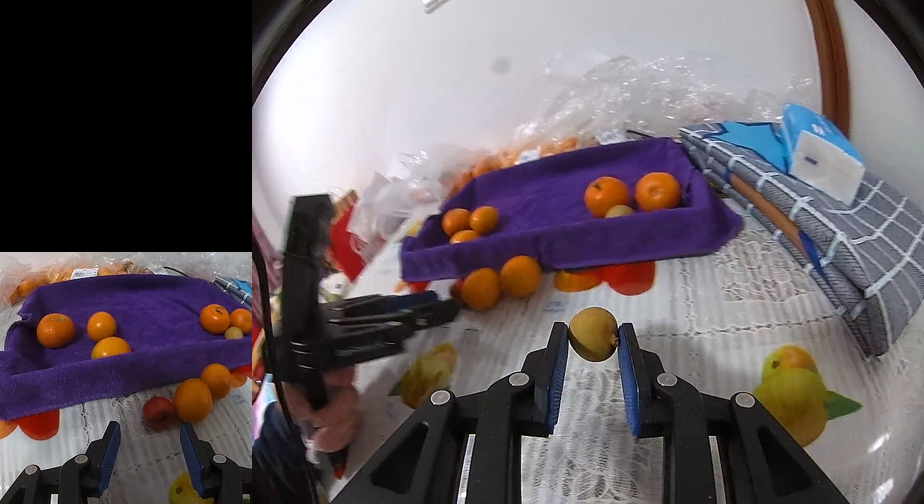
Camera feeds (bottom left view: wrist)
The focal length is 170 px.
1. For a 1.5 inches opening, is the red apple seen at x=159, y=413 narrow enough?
Yes.
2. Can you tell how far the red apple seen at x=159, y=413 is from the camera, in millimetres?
124 millimetres.
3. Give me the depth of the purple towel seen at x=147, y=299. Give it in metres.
0.267 metres.
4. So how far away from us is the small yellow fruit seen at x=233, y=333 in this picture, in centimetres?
20.1 centimetres.
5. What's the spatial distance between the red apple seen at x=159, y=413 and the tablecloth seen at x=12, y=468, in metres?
0.126 metres.
